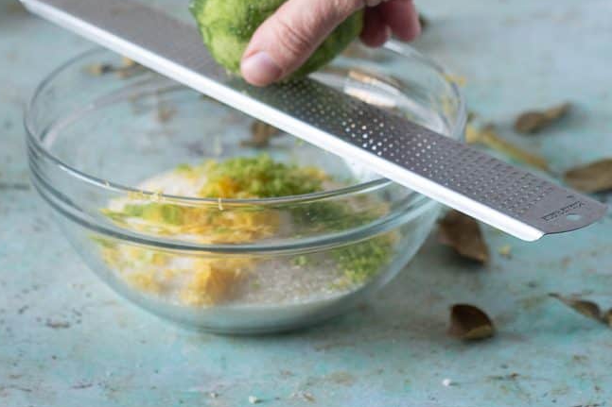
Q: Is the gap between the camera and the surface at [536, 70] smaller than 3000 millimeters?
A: Yep.
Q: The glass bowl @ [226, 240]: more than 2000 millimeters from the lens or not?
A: Nope.
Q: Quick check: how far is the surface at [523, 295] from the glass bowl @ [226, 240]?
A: 159 millimeters.
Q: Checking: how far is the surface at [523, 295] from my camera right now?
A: 904 millimeters.
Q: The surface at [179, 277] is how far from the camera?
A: 865 millimeters.
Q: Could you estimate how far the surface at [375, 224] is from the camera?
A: 854 millimeters.
